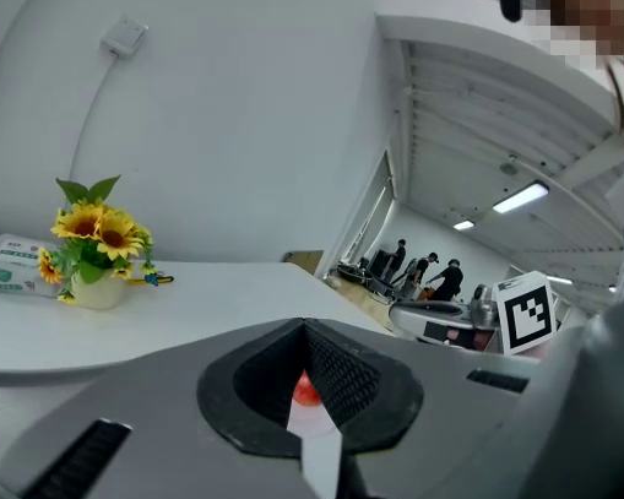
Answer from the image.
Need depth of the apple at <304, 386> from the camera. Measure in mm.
Approximately 259mm
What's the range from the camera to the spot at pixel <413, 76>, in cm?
Approximately 121.7cm
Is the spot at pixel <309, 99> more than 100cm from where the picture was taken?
No
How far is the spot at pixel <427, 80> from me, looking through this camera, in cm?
Approximately 118.0cm
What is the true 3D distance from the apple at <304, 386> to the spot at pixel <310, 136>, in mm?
Approximately 958mm
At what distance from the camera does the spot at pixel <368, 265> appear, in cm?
Approximately 442.4cm
